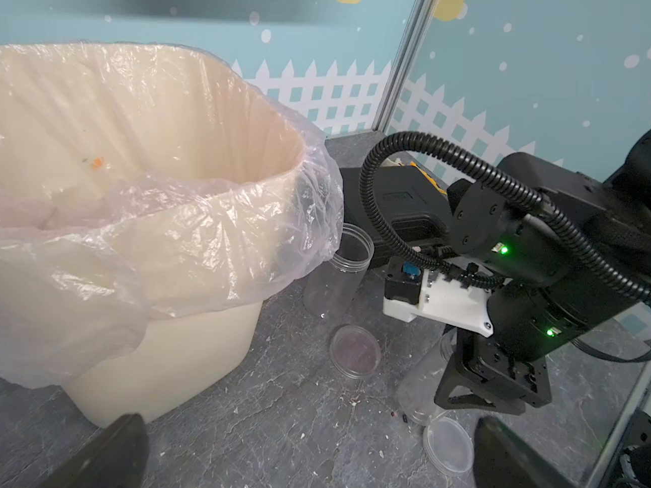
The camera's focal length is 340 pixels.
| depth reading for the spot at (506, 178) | 18 cm |
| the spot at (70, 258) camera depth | 14 cm |
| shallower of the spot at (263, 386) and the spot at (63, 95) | the spot at (63, 95) |
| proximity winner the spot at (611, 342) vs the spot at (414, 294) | the spot at (414, 294) |
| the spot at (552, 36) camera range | 64 cm |
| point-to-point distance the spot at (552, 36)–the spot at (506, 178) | 64 cm |
